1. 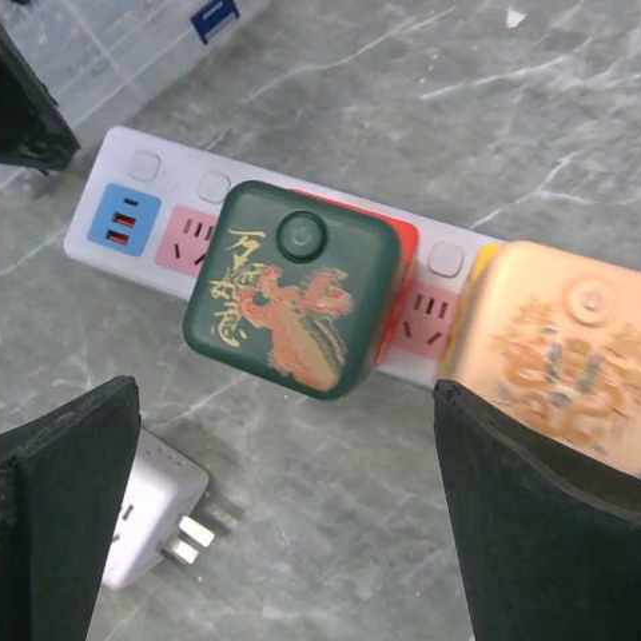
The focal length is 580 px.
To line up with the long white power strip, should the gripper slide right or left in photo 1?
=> left
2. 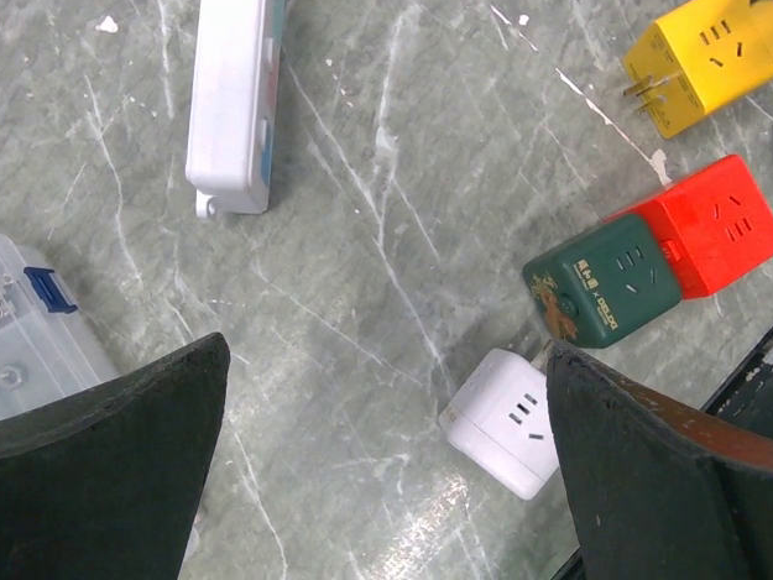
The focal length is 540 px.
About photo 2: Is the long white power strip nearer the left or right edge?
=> left
